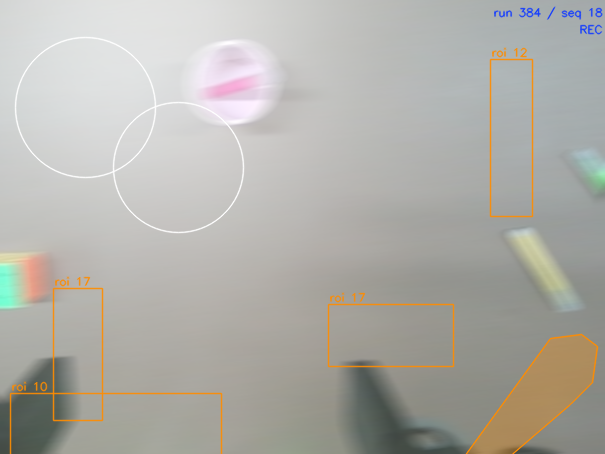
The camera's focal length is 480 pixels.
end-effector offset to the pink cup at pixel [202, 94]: 0.032 metres left, 0.158 metres up and 0.402 metres forward
